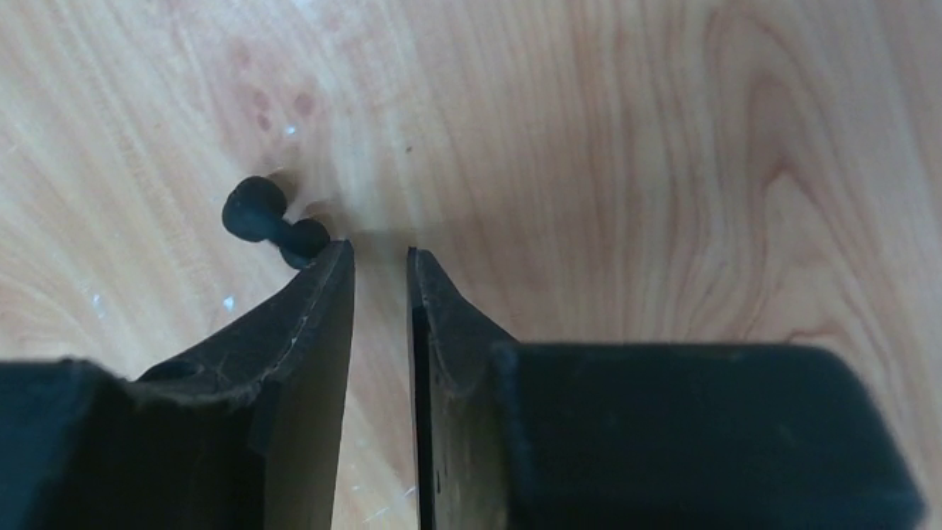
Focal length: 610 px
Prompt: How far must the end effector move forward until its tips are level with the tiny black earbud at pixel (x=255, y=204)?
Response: approx. 0.011 metres

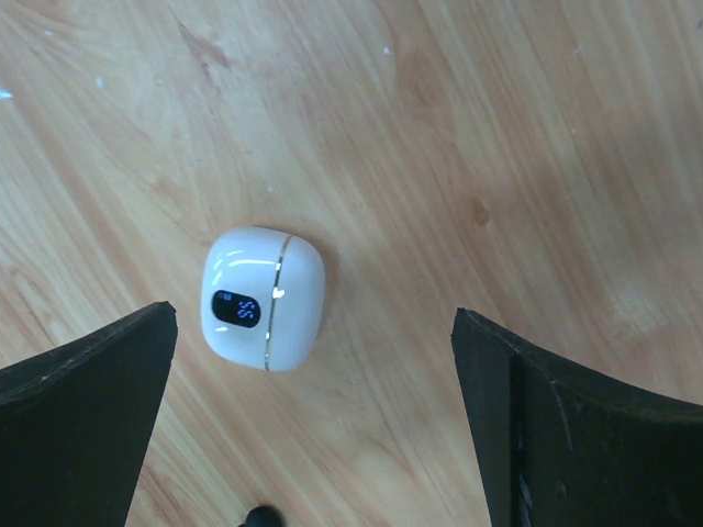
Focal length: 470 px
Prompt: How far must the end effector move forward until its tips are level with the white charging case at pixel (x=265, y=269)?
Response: approx. 0.020 metres

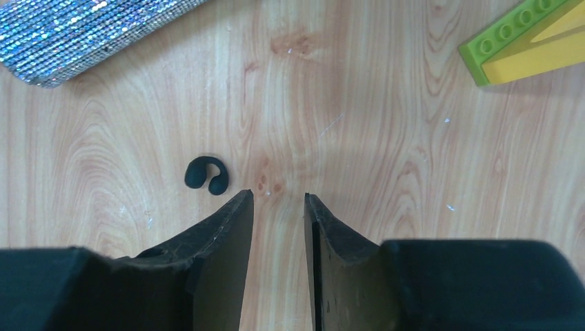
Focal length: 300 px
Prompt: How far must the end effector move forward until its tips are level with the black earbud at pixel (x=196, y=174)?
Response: approx. 0.029 metres

